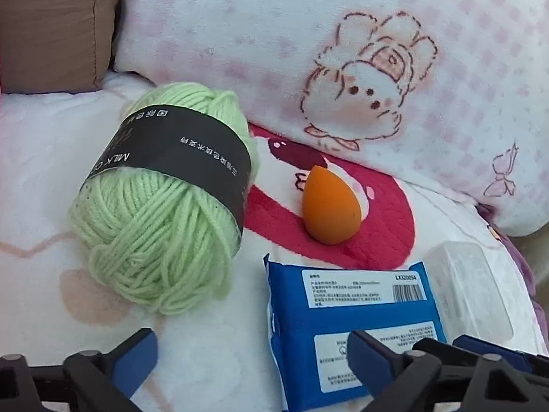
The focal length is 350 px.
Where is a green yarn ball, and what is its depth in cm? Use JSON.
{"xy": [160, 201], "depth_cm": 12.6}
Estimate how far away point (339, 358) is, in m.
0.171
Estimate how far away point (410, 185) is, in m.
0.321
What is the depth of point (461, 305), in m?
0.223
